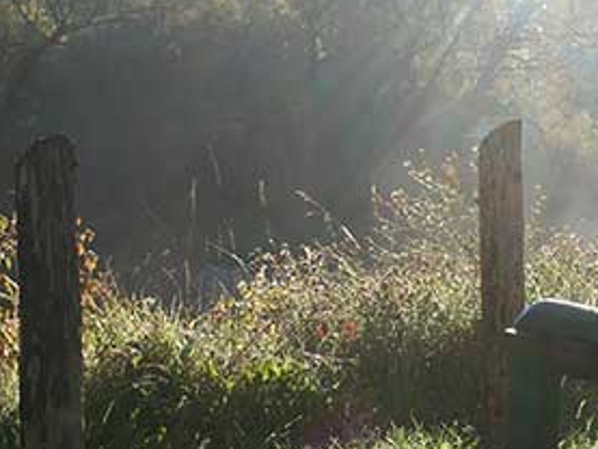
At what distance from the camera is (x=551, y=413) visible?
3635 millimetres

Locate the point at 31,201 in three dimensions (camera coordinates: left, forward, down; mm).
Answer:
(937, 3967, -79)

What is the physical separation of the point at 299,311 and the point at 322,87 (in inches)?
1145

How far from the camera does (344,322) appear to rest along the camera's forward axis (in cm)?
644

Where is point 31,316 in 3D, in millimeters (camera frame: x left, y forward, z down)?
(938, 3969, 325)

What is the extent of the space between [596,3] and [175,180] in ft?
53.1

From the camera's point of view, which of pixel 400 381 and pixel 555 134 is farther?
pixel 555 134

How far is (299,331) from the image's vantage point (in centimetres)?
658

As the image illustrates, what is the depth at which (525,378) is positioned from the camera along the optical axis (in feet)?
11.8

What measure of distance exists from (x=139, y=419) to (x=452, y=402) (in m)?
1.68

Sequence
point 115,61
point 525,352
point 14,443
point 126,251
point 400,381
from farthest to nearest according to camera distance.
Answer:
point 115,61
point 126,251
point 400,381
point 14,443
point 525,352

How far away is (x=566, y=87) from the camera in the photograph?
1553 inches

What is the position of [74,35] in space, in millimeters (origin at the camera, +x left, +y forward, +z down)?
(7034, 35431, -5978)

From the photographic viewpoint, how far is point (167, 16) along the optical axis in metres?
35.5

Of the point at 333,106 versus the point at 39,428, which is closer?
the point at 39,428

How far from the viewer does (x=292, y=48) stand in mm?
35767

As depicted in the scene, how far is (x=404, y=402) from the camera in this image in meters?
5.68

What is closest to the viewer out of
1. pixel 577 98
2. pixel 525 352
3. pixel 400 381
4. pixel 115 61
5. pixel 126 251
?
pixel 525 352

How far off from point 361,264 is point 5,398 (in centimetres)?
367

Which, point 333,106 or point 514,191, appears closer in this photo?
point 514,191

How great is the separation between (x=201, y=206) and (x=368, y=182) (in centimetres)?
592

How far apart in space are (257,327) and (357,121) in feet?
96.5

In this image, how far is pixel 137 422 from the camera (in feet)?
16.5
